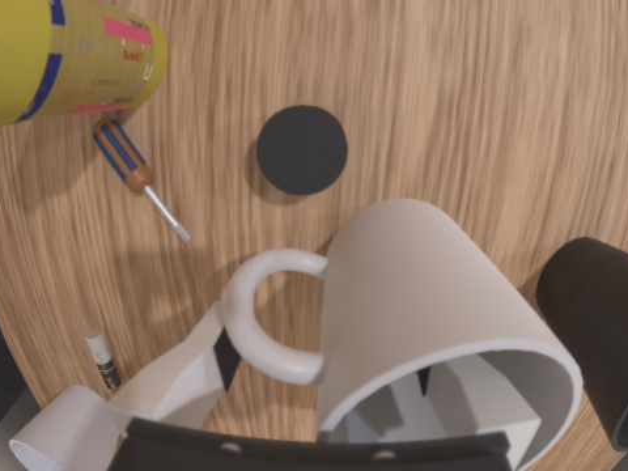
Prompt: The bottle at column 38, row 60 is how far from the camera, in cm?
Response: 7.2cm, roughly.

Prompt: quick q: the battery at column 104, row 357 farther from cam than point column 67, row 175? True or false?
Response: True.

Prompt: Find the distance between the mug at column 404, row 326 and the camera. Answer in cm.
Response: It's 7.8cm away.

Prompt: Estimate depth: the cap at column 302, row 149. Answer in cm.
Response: I'd say 14.1cm.

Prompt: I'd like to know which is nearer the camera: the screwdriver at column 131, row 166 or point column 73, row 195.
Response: It looks like the screwdriver at column 131, row 166 is nearer.

